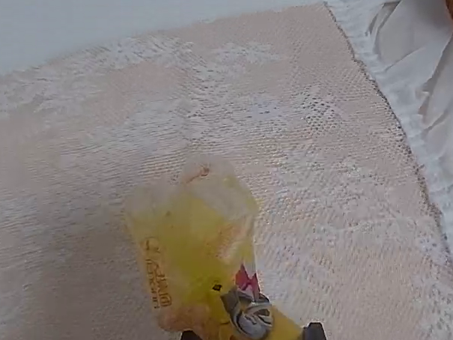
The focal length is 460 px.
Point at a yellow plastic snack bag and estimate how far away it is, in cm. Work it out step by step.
Pixel: (192, 228)
Edge pixels: (154, 311), (257, 275)
Span in the image = sqrt((257 - 154)^2 + (311 - 275)^2) = 109 px
Physical span ≈ 2.8 cm
Distance from the camera = focal length * physical span / span in the image = 460 * 2.8 / 109 = 11.8 cm
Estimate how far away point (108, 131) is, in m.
0.261
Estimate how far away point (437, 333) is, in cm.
19.1
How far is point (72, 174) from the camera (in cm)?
24.7
